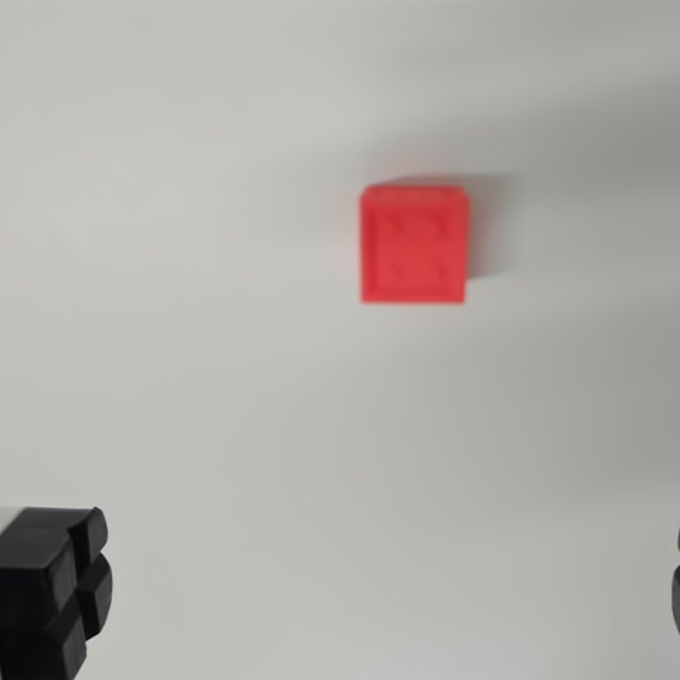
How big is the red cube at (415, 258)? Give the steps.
Physical span ≈ 6.0 cm
Endpoints: (415, 187), (415, 302)
Apparent span = 302 - 187 = 115 px
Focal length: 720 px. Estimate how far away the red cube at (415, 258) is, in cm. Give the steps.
Depth = focal length * physical span / apparent span = 720 * 6.0 / 115 = 37.6 cm
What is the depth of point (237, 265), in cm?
41.2
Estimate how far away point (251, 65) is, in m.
0.381
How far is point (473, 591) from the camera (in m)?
0.473
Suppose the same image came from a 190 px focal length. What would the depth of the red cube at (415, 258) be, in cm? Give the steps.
Depth = focal length * physical span / apparent span = 190 * 6.0 / 115 = 9.9 cm
